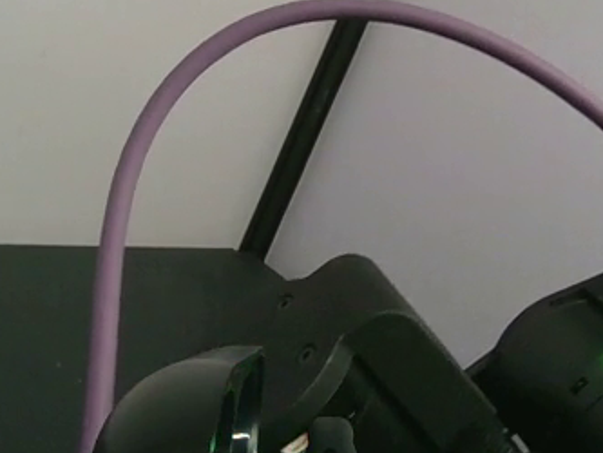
Which one is deeper in the image, the surface at <285, 167> or the surface at <167, 29>?
1. the surface at <167, 29>
2. the surface at <285, 167>
2
The surface at <404, 84> is how far from the camera?
1. 36.9in
2. 62.2in
1
which one is more distant the surface at <181, 48> or the surface at <4, 20>
1. the surface at <4, 20>
2. the surface at <181, 48>
2
Is the surface at <422, 263> less than 57in out from the lens?
1. No
2. Yes
2
At what distance from the camera does the surface at <279, 55> appear?
1. 36.5in
2. 56.6in
3. 87.7in
4. 23.5in
1
Any idea how far the surface at <181, 48> is from the surface at <285, 167>?
1. 19.1in
2. 9.9in
2
